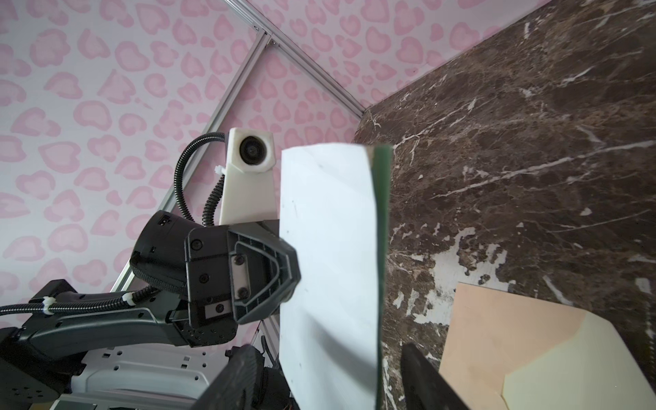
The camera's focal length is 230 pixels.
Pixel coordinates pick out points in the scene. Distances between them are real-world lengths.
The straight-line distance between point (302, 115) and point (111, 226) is sixty-two centimetres.
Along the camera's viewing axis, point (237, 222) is seventeen centimetres out.
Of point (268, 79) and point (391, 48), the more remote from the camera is point (268, 79).
